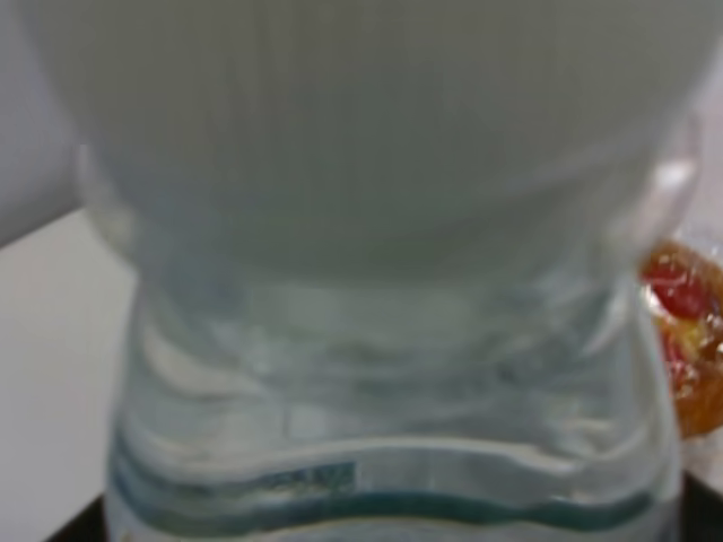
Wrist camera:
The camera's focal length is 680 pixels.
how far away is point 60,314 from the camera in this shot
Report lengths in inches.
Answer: 9.7 inches.
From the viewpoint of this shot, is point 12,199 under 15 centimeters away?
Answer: No.
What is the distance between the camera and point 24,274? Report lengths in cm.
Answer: 26.1 centimeters.
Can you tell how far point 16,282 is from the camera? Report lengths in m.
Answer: 0.257 meters.
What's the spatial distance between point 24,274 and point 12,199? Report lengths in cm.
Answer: 4.5 centimeters.
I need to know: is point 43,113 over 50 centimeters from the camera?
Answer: No.
